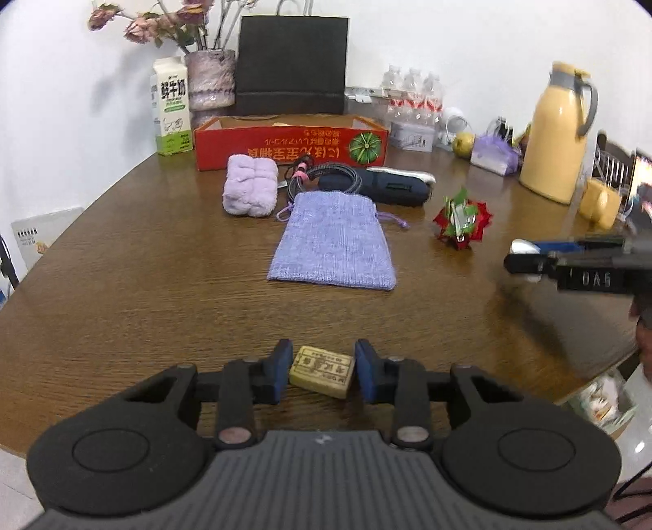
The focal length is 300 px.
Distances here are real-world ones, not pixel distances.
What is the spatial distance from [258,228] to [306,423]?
20.7 cm

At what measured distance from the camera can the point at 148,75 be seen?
593 millimetres

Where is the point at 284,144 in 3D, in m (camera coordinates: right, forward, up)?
(-0.066, 0.463, 0.207)

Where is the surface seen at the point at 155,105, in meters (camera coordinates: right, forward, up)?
(-0.380, 0.530, 0.372)

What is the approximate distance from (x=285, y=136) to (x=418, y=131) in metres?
0.402

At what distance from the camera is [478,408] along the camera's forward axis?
66mm

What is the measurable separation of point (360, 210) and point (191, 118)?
1.859 feet

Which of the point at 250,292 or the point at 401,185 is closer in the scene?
the point at 250,292

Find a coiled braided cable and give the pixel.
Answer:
(322, 179)

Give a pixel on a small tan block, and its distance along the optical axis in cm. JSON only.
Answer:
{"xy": [322, 370], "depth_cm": 14.4}

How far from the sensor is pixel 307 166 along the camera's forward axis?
0.376 m

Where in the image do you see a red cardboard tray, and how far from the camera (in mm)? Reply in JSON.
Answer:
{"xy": [285, 143], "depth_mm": 462}

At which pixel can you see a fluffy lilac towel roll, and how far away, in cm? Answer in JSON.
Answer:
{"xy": [251, 190], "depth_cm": 30.0}

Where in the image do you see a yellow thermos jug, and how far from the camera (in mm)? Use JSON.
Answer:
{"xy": [558, 131], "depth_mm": 435}

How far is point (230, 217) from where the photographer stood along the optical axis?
318 mm

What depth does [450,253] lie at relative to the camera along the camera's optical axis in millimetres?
278

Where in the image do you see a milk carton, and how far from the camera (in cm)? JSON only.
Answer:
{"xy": [171, 106], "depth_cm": 53.5}

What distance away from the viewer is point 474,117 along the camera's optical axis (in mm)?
801

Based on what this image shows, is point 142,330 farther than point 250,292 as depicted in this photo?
No

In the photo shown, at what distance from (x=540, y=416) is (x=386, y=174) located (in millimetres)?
366

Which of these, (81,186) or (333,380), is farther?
(81,186)

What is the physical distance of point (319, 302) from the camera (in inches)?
8.29

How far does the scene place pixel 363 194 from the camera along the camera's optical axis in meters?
0.363
